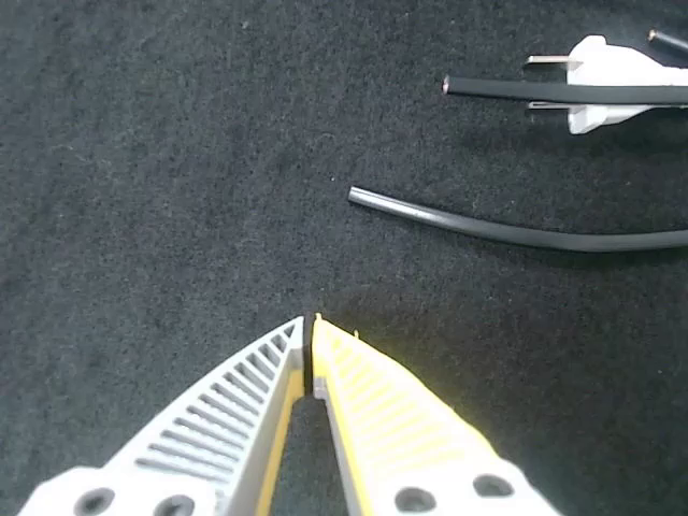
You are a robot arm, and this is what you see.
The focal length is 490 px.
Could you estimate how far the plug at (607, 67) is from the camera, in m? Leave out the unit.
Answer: 0.134
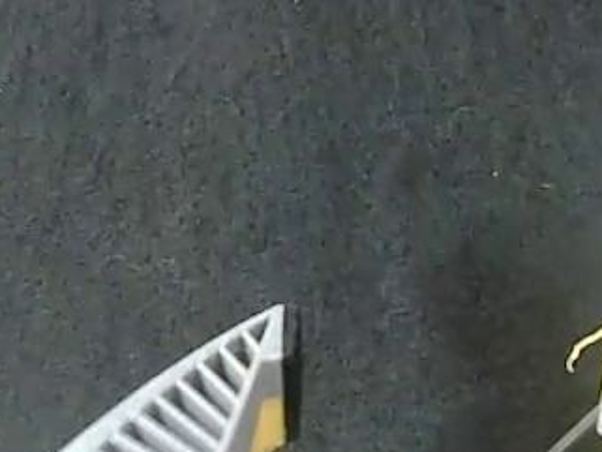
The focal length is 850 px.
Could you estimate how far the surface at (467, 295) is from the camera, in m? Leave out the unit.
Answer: 0.149
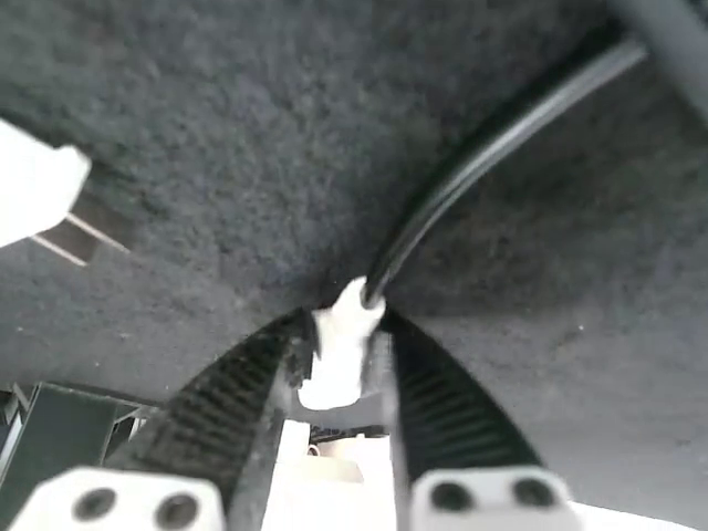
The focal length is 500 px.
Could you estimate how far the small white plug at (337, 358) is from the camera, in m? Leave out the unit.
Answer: 0.124
